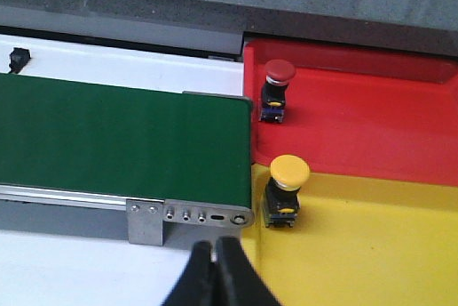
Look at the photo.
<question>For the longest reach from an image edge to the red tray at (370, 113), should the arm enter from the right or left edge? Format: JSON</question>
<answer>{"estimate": "left"}</answer>
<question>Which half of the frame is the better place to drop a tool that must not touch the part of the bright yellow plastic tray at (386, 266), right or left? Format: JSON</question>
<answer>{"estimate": "left"}</answer>
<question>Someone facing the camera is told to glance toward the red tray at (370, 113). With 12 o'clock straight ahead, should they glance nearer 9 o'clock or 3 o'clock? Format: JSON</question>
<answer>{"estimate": "9 o'clock"}</answer>
